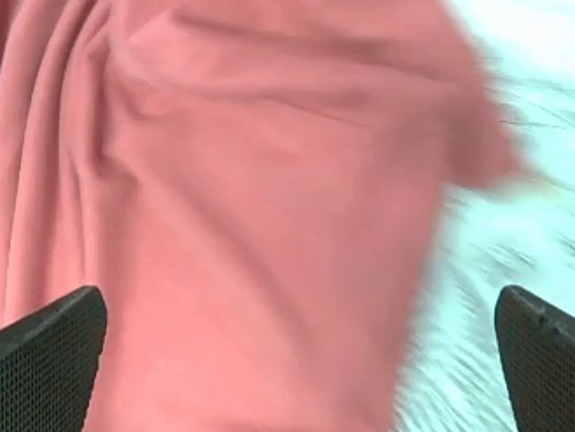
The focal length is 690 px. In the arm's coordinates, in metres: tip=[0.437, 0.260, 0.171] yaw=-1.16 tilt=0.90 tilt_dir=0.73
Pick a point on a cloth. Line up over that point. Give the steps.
Cloth: at (56, 60)
Where the gripper would land: (433, 246)
Offset right in the picture: about -0.194 m
Offset up in the picture: about 0.091 m
Picture right, in the arm's axes = (cos(yaw), sin(yaw)) = (cos(-1.16), sin(-1.16)) = (0.399, -0.917)
Picture up, in the arm's axes = (-sin(yaw), cos(yaw)) = (0.917, 0.399)
Move = offset right * picture right + offset up * picture up = -0.194 * (0.399, -0.917) + 0.091 * (0.917, 0.399) = (0.006, 0.214) m
Target = tip + move = (0.437, 0.260) + (0.006, 0.214) = (0.443, 0.474) m
Distance to move = sqrt(0.006^2 + 0.214^2) = 0.214 m
Lined up before moving (within 0.02 m)? 0.214 >= 0.02, so no
